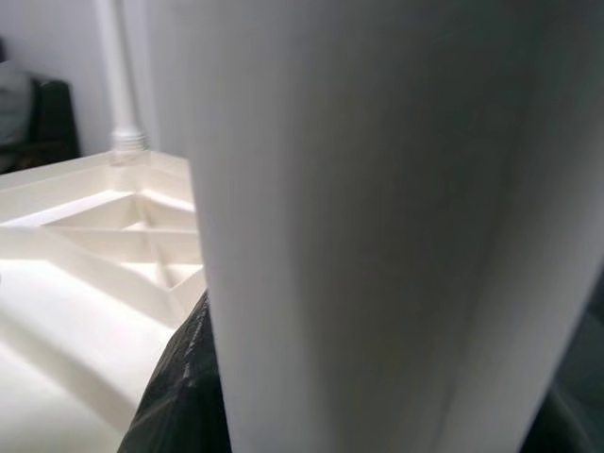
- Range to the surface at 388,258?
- 2.2in
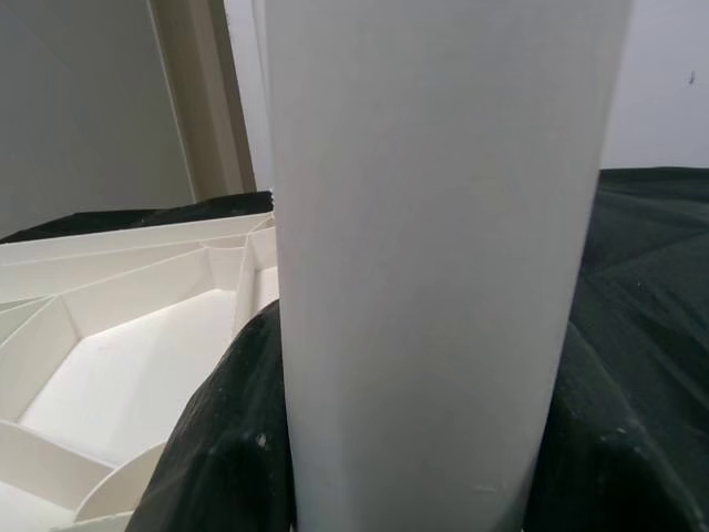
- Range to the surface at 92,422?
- 7.1in
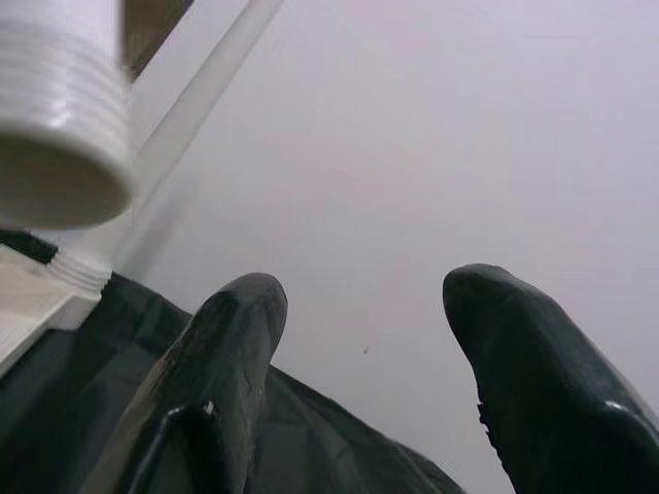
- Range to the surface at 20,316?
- 11.9in
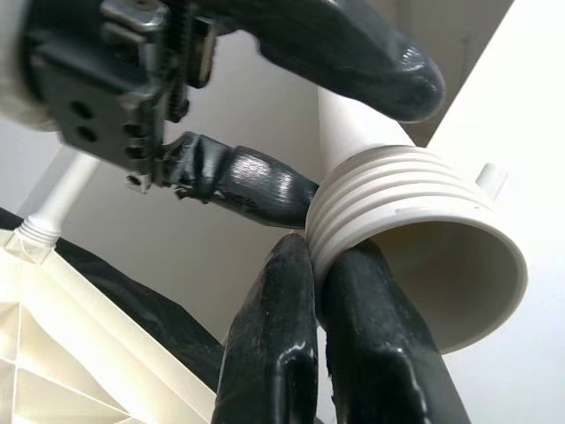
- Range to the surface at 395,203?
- 3.0in
